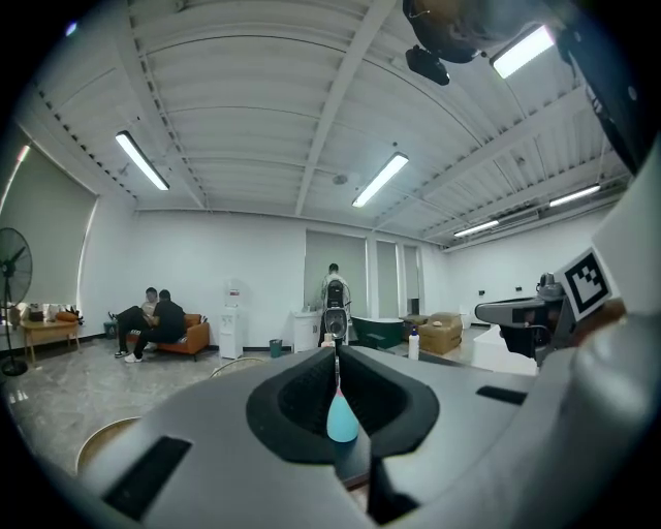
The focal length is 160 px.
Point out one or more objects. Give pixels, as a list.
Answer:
- spray bottle [342, 419]

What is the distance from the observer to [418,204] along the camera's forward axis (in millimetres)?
2412

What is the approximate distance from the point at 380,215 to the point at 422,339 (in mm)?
2647

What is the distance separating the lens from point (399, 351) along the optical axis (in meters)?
2.509

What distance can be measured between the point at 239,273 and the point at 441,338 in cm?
366.0

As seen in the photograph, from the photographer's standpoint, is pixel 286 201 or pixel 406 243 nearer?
pixel 286 201

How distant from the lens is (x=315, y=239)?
3.214 meters

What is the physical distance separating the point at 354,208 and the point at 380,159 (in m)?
1.300

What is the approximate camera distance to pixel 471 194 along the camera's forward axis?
2.111 m

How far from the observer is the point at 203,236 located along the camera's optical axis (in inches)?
93.81

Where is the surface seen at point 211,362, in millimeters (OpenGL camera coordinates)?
(-1738, -1394, -1684)

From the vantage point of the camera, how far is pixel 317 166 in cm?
178.5

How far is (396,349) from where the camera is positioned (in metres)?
2.624

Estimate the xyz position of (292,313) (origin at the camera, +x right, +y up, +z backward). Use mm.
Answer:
(-699, -855, -2636)

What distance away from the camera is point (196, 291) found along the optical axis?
220.5cm

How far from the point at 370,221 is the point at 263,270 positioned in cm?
249.4

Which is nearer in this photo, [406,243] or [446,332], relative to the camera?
[446,332]

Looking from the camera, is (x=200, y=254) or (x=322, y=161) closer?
(x=322, y=161)
